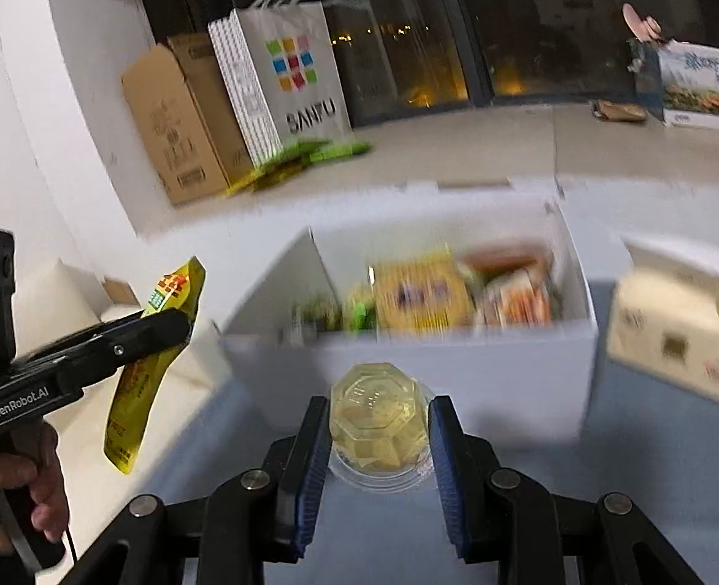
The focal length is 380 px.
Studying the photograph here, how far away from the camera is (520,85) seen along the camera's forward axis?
29.55 inches

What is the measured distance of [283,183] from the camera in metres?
0.665

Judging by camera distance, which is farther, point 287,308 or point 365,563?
point 287,308

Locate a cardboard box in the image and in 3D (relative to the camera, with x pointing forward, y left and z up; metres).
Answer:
(175, 120), at (0.722, 0.419, 0.393)

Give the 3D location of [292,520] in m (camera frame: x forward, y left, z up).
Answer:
(0.068, 0.014, -0.047)

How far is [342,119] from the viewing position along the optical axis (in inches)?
38.17

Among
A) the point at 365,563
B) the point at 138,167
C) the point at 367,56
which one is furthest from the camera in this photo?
the point at 367,56

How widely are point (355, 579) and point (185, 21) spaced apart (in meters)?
1.396

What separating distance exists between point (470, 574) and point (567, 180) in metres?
0.376

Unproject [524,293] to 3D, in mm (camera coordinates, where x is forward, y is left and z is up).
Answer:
(256, -119, 0)

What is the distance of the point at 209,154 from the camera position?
2.476ft

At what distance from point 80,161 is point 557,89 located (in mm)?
1211

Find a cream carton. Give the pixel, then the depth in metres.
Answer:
(681, 317), 0.213 metres

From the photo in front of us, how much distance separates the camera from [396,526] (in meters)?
0.238

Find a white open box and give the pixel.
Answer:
(415, 360)

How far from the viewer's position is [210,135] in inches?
28.78

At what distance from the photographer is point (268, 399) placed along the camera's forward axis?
320 millimetres

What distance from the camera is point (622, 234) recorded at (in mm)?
342

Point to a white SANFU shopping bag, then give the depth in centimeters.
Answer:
(286,77), 77.6 centimeters

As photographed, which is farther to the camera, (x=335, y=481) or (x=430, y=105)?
(x=430, y=105)

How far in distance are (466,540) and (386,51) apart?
104.1cm
